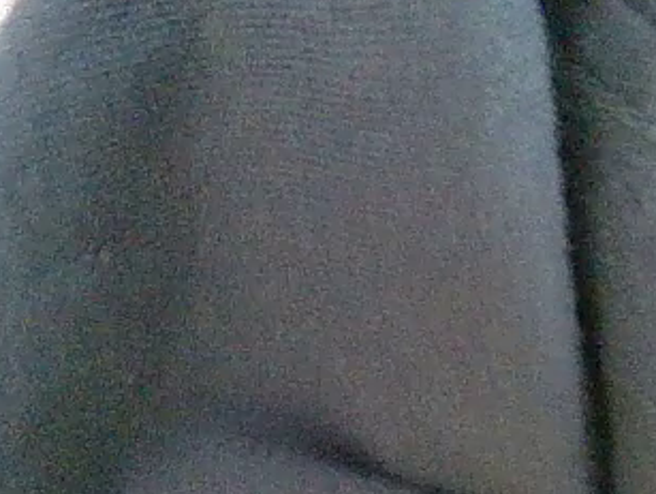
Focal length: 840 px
<question>What depth would a depth sensor at the camera report for pixel 392,155?
Options: 145 mm | 77 mm</question>
<answer>77 mm</answer>
<question>depth of pixel 289,381
Options: 18 mm | 84 mm | 38 mm | 8 mm</question>
<answer>84 mm</answer>
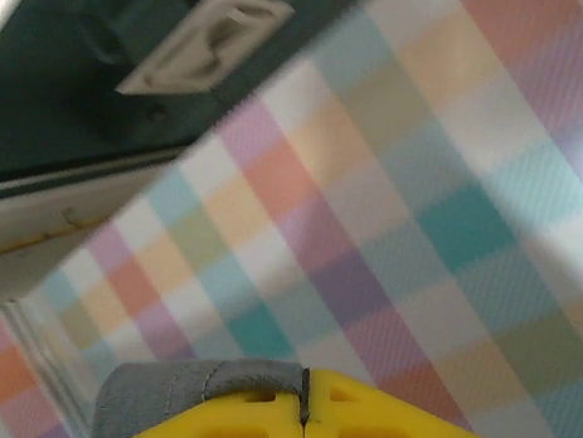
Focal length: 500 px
<question>What depth would a depth sensor at the camera report for pixel 207,215?
Options: 483 mm | 741 mm</question>
<answer>741 mm</answer>
<question>depth of pixel 209,121
Options: 3881 mm | 1173 mm | 2605 mm | 1748 mm</question>
<answer>3881 mm</answer>
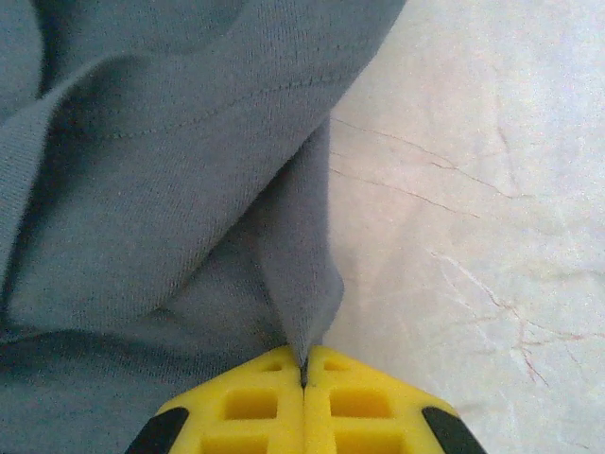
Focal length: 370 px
<question>What depth would a depth sensor at the camera report for pixel 34,270?
Options: 89 mm | 43 mm</question>
<answer>89 mm</answer>
<question>depth of pixel 278,140
Options: 89 mm | 181 mm</question>
<answer>89 mm</answer>
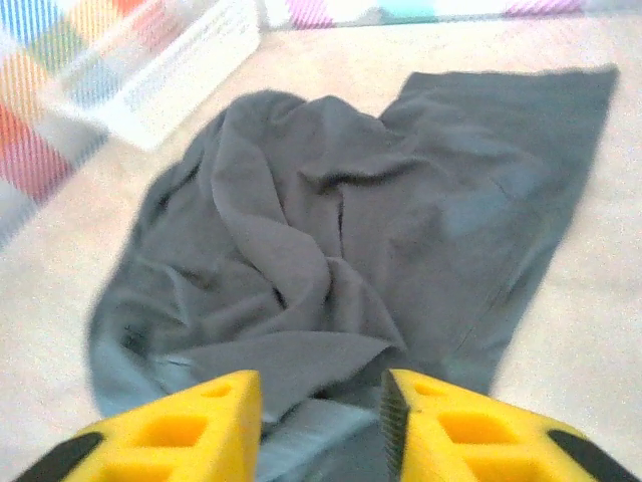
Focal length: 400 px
<question>What depth would a depth sensor at the camera report for pixel 422,322?
Options: 154 mm | 81 mm | 292 mm | 43 mm</question>
<answer>292 mm</answer>
<question>depth of pixel 478,401
Options: 103 mm | 73 mm | 51 mm</question>
<answer>73 mm</answer>
